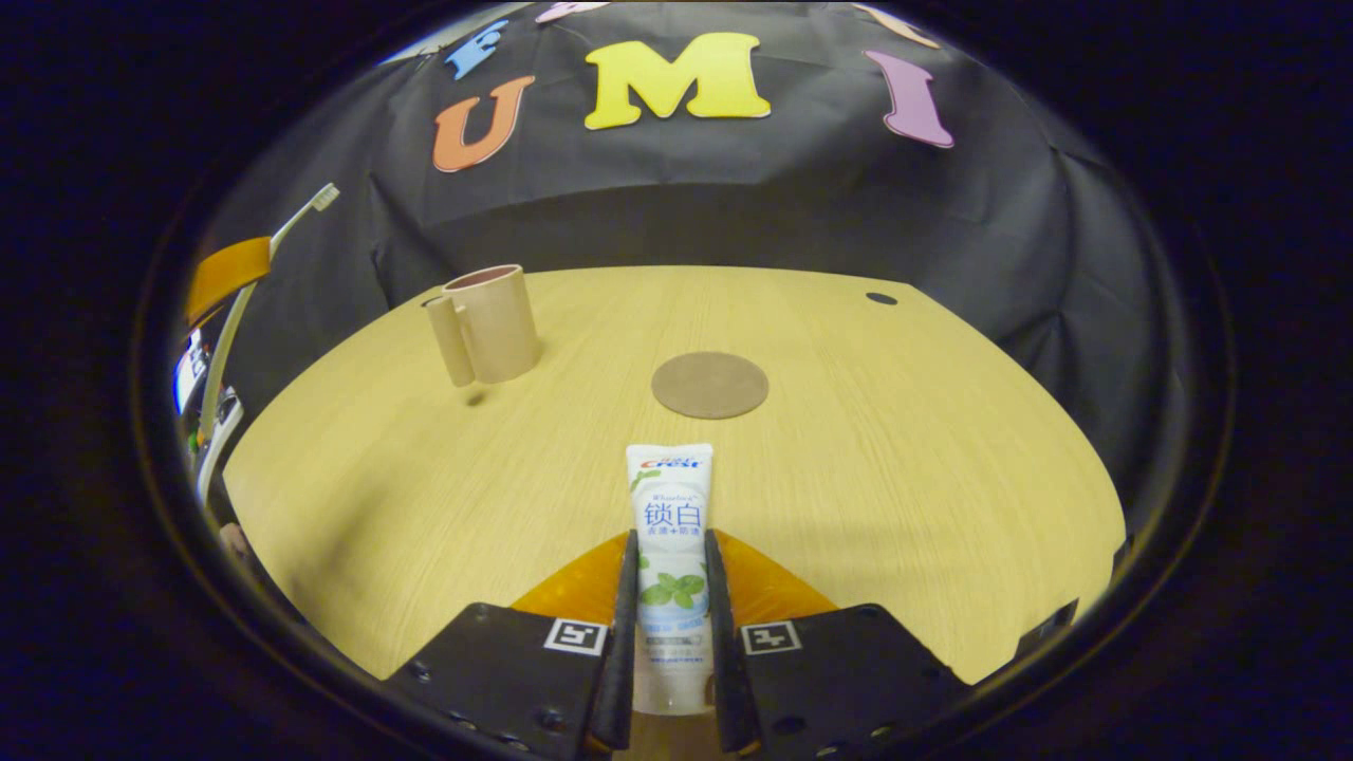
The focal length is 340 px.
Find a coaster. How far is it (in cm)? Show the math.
Location: (709, 385)
Edges: (651, 385), (768, 385)
Size in pixels = 768 - 651 = 117 px
Real size ≈ 9.1 cm
Depth = focal length * real size / size in pixels = 340 * 9.1 / 117 = 26.4 cm
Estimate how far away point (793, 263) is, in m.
0.546
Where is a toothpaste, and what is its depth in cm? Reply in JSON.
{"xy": [669, 529], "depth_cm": 12.9}
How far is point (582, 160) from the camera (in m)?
0.476
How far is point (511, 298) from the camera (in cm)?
23.6
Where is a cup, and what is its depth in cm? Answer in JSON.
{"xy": [495, 322], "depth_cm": 23.4}
